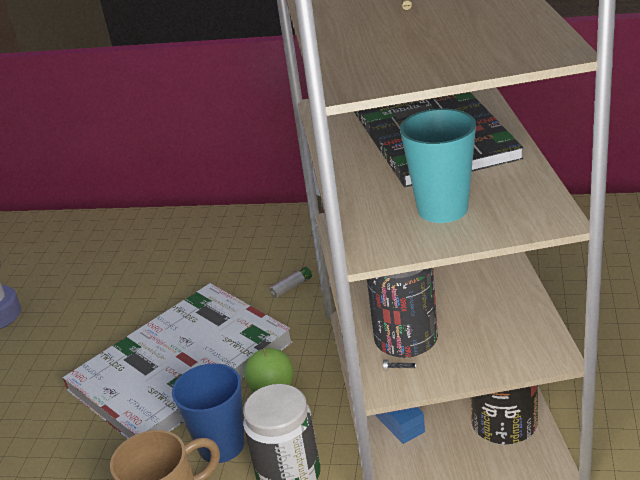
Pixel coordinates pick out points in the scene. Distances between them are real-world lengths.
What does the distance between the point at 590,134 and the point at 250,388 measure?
709 mm

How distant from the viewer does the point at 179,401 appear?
3.494ft

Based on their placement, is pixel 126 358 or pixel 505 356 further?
pixel 126 358

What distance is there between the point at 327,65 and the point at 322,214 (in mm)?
424

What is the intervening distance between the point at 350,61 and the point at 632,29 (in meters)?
0.765

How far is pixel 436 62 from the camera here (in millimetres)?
758

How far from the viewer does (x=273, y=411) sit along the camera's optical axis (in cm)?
98.8

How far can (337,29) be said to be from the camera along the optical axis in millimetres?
844

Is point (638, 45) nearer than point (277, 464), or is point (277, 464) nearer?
point (277, 464)

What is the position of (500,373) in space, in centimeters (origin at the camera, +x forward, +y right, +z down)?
(91.0, 17.5, 12.9)

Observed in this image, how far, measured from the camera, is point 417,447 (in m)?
1.057

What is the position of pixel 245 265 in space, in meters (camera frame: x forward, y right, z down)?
(1.410, -0.112, 0.038)

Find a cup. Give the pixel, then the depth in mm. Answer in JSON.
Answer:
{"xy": [217, 420], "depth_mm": 1036}

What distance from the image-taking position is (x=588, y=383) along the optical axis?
900 millimetres

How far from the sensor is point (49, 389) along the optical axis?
1.229m

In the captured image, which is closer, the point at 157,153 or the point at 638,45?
the point at 638,45

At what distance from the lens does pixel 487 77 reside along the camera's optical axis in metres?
0.723

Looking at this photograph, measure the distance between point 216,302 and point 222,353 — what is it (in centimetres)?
11.2
